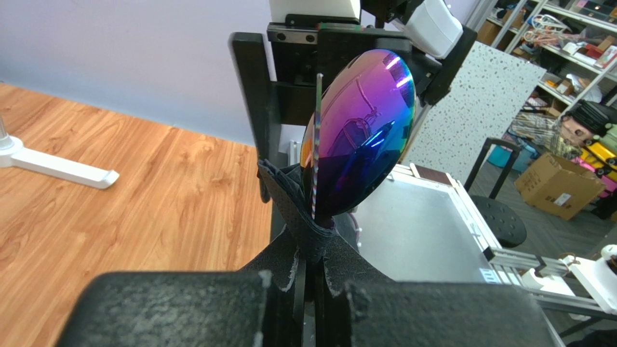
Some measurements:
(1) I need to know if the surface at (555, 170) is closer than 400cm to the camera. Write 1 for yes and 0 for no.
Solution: 1
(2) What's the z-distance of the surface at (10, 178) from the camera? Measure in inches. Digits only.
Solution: 20.1
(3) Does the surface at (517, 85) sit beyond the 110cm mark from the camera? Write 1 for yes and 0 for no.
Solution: 1
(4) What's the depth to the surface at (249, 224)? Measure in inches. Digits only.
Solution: 24.0
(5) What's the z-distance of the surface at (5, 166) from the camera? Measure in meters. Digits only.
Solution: 0.520
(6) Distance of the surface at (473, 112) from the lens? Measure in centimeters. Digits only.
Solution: 238.0
